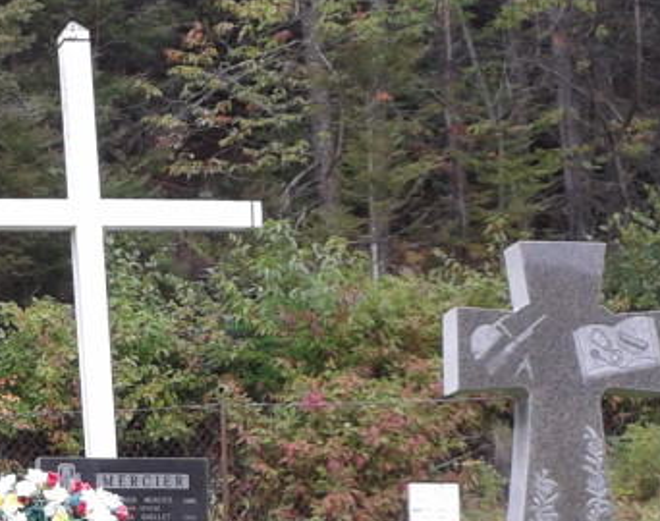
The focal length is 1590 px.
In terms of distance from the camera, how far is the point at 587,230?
942 inches

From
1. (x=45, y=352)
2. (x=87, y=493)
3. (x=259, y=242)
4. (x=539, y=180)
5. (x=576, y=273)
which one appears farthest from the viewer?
(x=539, y=180)

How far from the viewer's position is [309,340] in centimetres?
1755

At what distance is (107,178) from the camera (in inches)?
817

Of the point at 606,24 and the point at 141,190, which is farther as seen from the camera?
the point at 606,24

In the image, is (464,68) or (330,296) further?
(464,68)

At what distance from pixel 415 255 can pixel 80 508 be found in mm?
14556

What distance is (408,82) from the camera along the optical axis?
22564mm

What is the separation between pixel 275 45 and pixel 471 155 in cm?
328

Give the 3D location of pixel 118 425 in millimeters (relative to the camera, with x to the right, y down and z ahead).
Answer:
(-2233, 1744, 16721)

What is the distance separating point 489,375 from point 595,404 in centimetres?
65

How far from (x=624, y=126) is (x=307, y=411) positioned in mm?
8958

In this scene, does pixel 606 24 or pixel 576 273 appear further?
pixel 606 24

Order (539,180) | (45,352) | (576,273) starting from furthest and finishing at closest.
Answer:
(539,180) → (45,352) → (576,273)

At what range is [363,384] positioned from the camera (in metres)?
16.8

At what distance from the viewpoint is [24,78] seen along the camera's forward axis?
2141 cm

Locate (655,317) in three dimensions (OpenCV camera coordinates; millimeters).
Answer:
(1936, 341, 9586)

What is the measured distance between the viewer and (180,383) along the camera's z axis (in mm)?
17167

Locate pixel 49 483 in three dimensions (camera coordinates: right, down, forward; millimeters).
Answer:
(-1377, 1093, 7737)

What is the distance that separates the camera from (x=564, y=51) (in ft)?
77.2

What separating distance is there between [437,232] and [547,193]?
2869 mm

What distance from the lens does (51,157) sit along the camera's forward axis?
65.5 feet

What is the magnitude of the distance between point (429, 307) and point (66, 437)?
431cm
